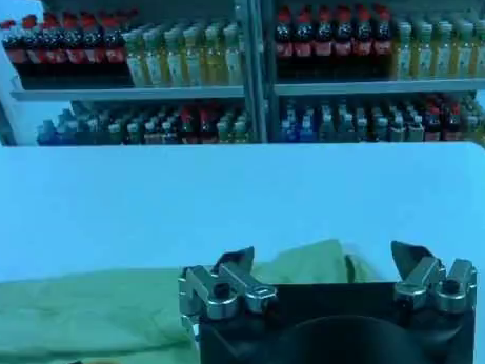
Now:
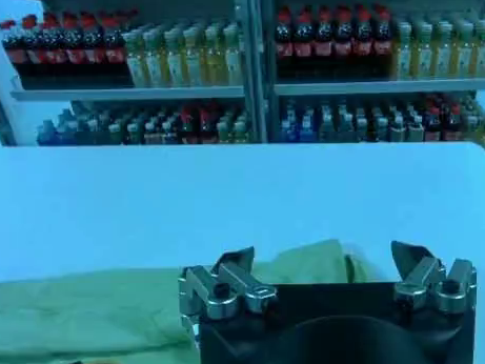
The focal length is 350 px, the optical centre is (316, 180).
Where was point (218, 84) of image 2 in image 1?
[218, 84]
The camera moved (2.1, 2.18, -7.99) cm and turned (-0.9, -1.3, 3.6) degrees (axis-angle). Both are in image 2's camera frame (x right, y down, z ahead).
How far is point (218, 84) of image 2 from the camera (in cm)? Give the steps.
In image 1: (218, 84)
Lens distortion: small
Without the rotation = (218, 84) rotated by (0.9, 1.3, -3.6) degrees = (220, 85)
Parallax in x = 220 - 218 = 2 px, too small to triangulate
Estimated depth: about 132.6 cm
